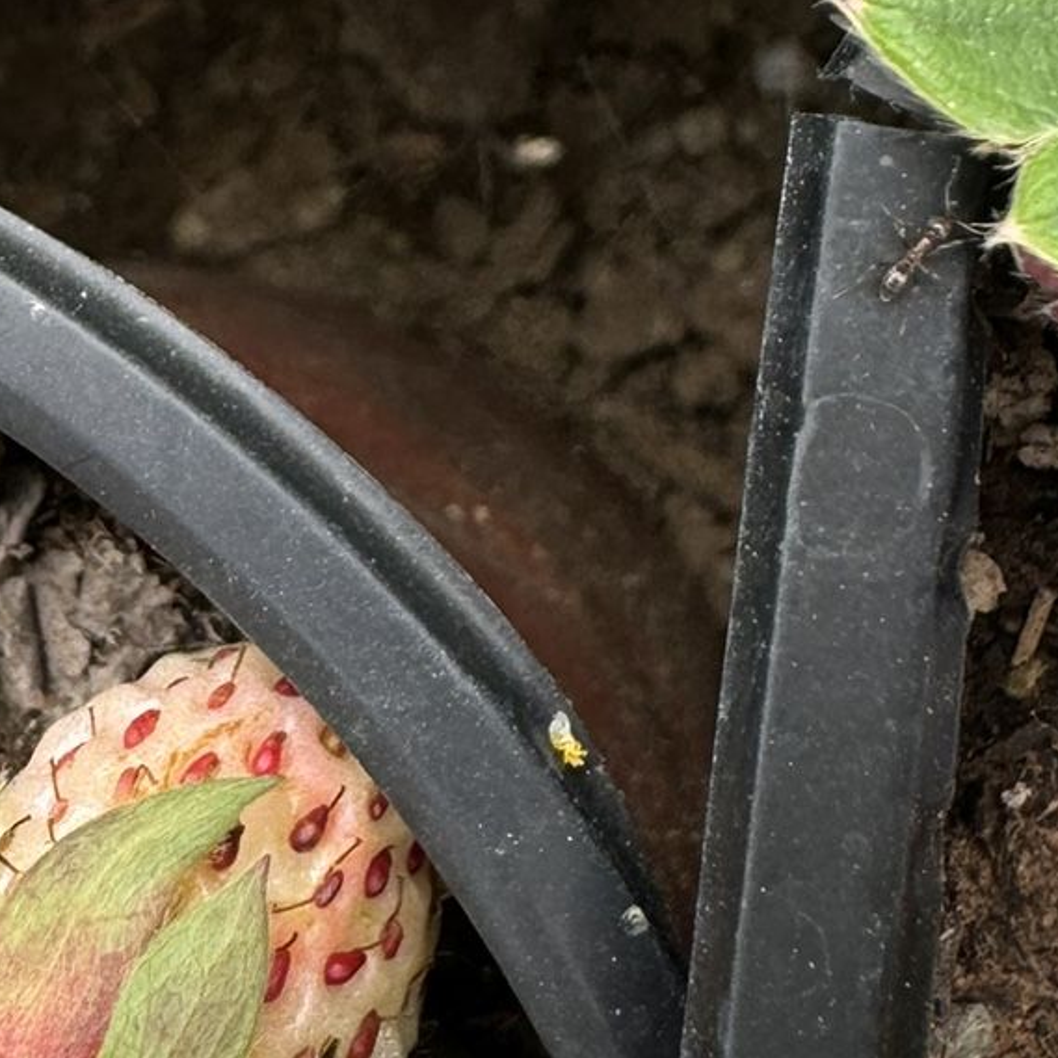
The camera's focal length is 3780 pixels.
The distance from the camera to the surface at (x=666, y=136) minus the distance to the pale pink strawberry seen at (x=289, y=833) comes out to 0.059 m.
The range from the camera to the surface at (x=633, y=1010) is 0.154 m.
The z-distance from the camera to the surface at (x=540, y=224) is 0.219 m.
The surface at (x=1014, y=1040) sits 0.153 m from the camera.
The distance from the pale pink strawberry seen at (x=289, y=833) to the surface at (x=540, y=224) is 0.069 m.
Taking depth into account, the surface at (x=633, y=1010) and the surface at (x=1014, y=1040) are 0.015 m apart.
